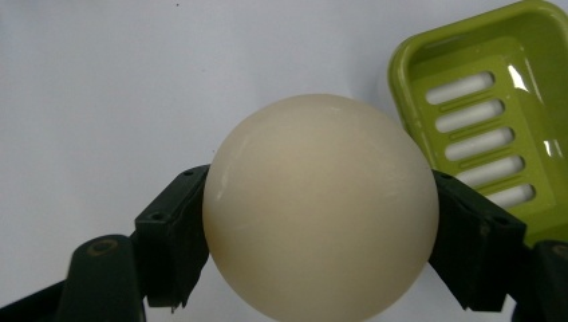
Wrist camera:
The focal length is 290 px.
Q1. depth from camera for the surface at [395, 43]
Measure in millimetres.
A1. 180 mm

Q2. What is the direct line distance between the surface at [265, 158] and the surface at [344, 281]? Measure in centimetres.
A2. 3.6 cm

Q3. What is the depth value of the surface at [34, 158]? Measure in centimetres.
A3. 18.6 cm

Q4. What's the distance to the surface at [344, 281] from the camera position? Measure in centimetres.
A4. 7.2 cm

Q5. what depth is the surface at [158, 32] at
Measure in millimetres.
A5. 186 mm

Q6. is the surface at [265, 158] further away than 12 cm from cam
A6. no

